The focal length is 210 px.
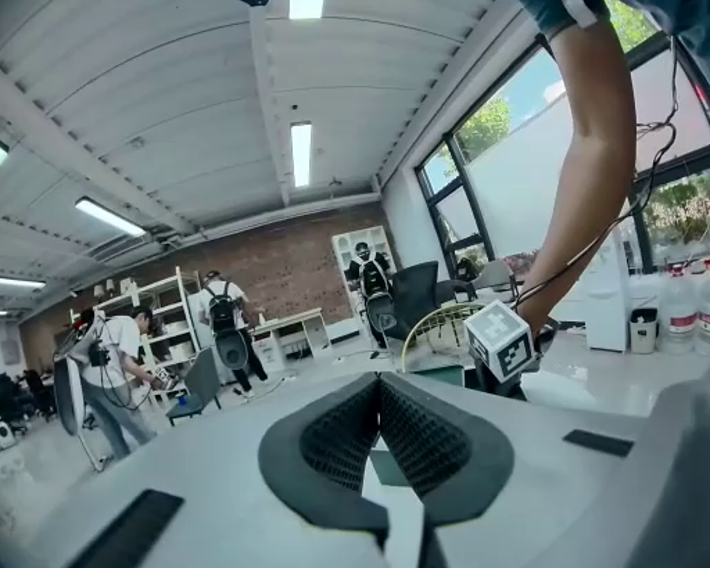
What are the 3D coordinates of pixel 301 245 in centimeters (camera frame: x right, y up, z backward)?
(-120.2, 84.4, -459.9)

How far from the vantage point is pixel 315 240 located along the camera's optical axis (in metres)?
4.671

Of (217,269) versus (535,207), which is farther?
(217,269)

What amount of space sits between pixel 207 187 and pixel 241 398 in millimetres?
3434

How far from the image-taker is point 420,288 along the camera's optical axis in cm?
215.4

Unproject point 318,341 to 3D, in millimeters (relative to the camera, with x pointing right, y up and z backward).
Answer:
(-731, -1138, -4090)

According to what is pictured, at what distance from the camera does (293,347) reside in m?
4.323

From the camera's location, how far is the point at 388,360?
9.408 feet

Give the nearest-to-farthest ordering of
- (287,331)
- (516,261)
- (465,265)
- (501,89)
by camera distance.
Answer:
(501,89) → (516,261) → (465,265) → (287,331)

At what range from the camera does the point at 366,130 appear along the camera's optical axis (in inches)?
115.45

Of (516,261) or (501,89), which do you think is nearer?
(501,89)

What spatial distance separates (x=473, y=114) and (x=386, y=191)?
104.72 inches

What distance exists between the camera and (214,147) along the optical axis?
2285 millimetres

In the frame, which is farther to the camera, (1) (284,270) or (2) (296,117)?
(1) (284,270)

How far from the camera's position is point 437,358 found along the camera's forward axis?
244.3 cm

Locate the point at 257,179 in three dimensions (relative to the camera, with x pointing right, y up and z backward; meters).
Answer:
(-1.804, 1.856, -3.386)

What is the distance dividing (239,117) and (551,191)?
155.35 inches

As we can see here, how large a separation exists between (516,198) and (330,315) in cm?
411.5

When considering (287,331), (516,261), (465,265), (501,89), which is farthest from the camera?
(287,331)

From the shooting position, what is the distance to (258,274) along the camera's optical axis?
4.373 m

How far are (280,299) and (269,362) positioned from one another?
1318 mm

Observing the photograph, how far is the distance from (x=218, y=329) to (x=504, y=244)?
421.8cm

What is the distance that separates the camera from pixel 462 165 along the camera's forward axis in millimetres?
2824
